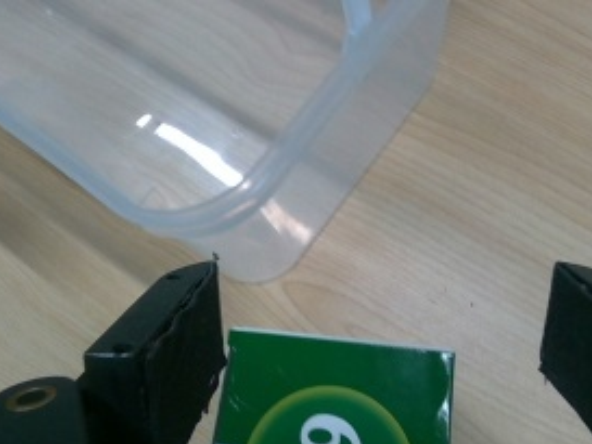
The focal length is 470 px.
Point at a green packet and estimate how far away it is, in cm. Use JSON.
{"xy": [330, 442], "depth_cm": 14.5}
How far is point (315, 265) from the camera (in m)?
0.242
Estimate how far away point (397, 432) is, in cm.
14.5
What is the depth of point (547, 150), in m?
0.250
